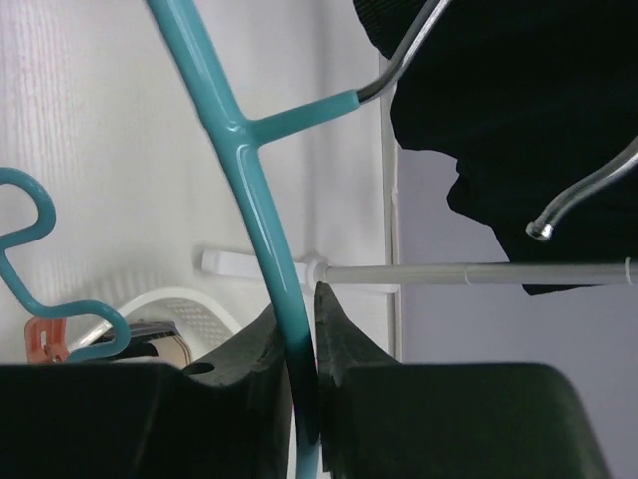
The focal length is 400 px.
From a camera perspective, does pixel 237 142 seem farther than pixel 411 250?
No

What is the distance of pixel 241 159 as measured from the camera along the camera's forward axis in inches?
3.22

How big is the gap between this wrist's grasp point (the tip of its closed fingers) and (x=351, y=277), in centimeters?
38.1

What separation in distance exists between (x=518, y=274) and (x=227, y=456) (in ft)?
1.24

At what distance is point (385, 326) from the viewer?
28.34 inches

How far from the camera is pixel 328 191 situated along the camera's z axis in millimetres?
621

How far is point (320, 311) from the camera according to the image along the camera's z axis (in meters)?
0.11

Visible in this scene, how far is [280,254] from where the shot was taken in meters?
0.09

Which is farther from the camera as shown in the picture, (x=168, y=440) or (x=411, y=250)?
(x=411, y=250)

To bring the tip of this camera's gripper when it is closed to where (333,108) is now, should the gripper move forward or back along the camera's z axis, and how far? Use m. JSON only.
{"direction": "back", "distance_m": 0.074}

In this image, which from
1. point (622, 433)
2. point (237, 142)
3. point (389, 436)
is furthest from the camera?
point (622, 433)

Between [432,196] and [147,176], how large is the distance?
469 mm

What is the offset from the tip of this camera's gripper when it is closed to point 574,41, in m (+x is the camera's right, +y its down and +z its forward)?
(0.175, -0.153, 0.111)

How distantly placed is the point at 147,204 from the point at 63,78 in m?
0.14

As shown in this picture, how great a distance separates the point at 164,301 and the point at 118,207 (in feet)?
0.37

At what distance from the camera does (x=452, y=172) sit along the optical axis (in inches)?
26.16

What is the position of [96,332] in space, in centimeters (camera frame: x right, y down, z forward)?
(-18.7, 7.5, 32.5)

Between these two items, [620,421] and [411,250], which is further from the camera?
[411,250]

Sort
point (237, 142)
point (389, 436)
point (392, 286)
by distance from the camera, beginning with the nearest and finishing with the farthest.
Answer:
point (389, 436) < point (237, 142) < point (392, 286)

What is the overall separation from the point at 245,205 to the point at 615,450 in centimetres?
65.5

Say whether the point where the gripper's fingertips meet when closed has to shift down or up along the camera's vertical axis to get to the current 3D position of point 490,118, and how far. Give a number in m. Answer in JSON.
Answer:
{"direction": "up", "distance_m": 0.121}

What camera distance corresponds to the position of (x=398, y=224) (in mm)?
745

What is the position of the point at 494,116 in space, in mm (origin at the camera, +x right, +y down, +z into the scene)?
(141, -102, 317)

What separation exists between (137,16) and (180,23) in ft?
1.45

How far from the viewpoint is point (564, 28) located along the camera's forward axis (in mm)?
258

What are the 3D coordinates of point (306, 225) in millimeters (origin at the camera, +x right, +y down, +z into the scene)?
(-22, -26, 591)

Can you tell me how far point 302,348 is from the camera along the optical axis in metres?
0.10
